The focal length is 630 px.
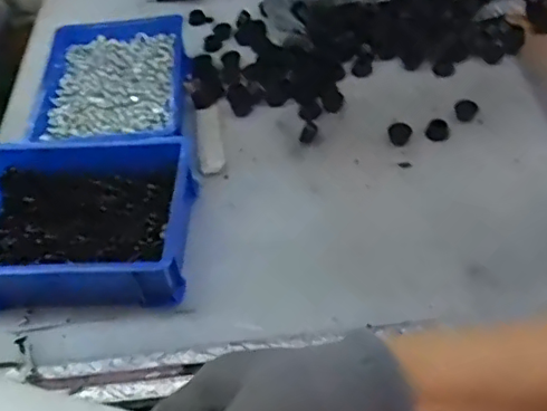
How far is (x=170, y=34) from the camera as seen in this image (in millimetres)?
702

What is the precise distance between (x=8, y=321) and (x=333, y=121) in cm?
35.9

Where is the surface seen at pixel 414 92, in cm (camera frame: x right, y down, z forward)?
(15.4, -12.4, 67.2)

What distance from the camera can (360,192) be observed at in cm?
59.9

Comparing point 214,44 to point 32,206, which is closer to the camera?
point 32,206

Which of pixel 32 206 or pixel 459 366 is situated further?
pixel 32 206

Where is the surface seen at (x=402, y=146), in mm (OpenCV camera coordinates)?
(131, -60, 631)

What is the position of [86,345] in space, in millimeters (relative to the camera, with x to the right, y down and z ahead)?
(-153, 114, 531)

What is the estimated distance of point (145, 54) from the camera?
2.281 feet

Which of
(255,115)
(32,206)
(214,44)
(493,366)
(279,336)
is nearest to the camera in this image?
(493,366)

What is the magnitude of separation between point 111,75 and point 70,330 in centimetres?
28.2

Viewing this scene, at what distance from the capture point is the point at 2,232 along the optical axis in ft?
1.862

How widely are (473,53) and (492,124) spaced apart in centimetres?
10.0

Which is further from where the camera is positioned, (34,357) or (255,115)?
(255,115)

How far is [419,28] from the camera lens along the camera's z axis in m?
0.689

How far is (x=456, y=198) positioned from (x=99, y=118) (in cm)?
35.8

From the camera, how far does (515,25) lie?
0.704 metres

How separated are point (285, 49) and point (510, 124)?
0.261 meters

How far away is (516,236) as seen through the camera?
1.827ft

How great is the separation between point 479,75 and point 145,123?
0.361 meters

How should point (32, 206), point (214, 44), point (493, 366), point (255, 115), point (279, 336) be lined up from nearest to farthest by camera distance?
1. point (493, 366)
2. point (279, 336)
3. point (32, 206)
4. point (255, 115)
5. point (214, 44)

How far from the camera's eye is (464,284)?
0.536 meters

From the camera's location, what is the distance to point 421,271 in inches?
21.40
